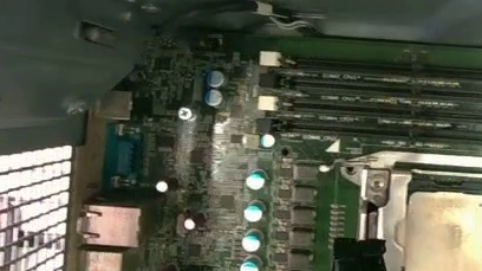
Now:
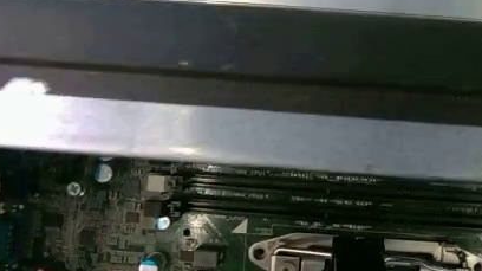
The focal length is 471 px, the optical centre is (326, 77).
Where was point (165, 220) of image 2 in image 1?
[270, 138]
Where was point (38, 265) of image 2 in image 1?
[155, 180]
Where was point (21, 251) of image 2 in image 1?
[139, 169]
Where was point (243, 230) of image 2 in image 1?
[336, 149]
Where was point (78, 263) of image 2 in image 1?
[189, 179]
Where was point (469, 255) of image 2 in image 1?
out of view
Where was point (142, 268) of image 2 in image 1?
[249, 180]
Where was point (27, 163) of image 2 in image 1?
[142, 91]
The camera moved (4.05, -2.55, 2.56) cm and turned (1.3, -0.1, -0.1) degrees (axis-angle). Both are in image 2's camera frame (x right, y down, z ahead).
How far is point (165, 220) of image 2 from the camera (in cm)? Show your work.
In image 1: (270, 138)
Lens distortion: small
With the camera's turn undone = (270, 138) rotated by (-1.3, 0.1, 0.1) degrees = (271, 149)
Parallax in x = 271 − 165 = 106 px
Pixels from centre = 271 − 326 = -55 px
Depth = (focal length × move right − pixels from centre × move ahead) ÷ parallax = (471 × 4.05 − (-55) × 2.56) ÷ 106 = (1907.55 − (-140.8)) ÷ 106 = 2048.35 ÷ 106 = 19.3 cm
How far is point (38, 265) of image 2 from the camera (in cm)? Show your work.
In image 1: (155, 180)
Lens distortion: too large to triangulate
Depth ≈ 19.8 cm
